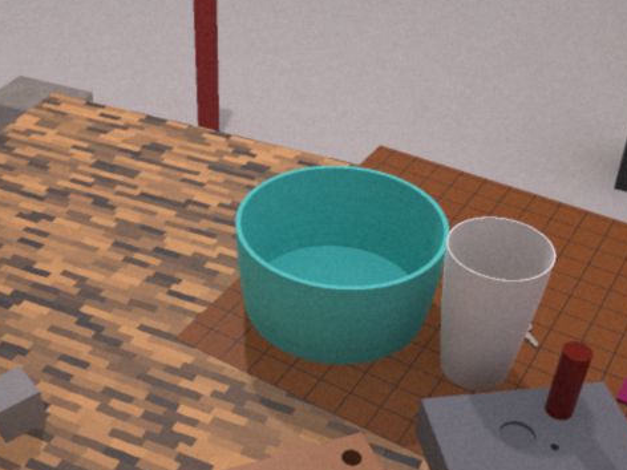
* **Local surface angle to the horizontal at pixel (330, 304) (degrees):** 88
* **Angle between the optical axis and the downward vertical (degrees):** 54
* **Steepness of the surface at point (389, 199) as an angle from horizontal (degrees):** 87
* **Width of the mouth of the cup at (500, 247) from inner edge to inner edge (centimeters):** 8
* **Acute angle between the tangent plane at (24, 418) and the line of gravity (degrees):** 0
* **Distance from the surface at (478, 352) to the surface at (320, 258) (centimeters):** 21
